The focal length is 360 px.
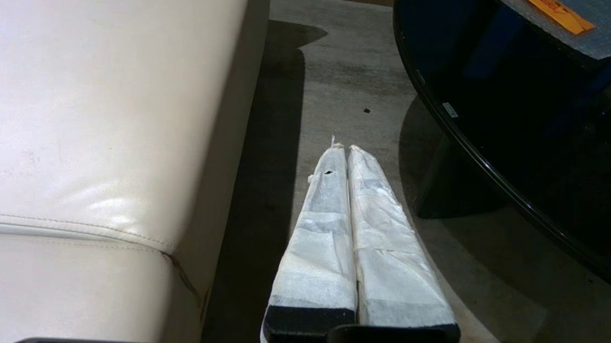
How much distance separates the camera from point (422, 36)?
522mm

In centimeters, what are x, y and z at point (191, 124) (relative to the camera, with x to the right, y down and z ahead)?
(-12.5, -5.1, 39.1)

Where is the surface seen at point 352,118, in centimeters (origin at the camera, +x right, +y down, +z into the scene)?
(13.5, -15.2, 101.4)

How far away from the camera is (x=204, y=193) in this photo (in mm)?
395

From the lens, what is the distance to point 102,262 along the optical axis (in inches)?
11.74

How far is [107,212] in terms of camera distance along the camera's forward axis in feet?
1.058

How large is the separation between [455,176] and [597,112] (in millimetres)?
238

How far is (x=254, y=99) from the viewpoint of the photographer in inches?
39.97

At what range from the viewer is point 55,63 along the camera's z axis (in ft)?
1.356

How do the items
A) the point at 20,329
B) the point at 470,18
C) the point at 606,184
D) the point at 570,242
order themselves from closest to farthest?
the point at 20,329
the point at 570,242
the point at 606,184
the point at 470,18

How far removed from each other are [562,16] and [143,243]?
0.716m

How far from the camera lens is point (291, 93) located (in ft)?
3.432

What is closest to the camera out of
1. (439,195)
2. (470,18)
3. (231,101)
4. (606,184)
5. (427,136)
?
(606,184)

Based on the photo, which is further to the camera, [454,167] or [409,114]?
[409,114]

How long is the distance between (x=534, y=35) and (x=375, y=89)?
55.9 centimetres

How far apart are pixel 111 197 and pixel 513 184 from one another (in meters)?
0.408

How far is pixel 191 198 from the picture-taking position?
0.358m

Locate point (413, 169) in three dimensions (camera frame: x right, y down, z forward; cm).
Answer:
(28.6, -0.6, 93.6)

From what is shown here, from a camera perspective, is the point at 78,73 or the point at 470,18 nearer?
the point at 78,73

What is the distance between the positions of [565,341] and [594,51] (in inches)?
22.52

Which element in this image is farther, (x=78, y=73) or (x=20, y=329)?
(x=78, y=73)

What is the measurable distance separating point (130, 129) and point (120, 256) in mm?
137

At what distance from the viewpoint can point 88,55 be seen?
425 millimetres
